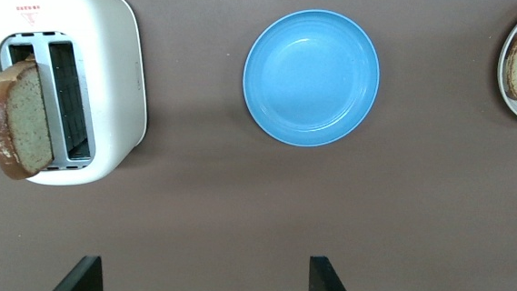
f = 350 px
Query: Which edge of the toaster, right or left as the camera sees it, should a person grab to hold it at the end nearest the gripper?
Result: right
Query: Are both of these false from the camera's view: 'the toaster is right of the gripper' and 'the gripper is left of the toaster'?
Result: yes
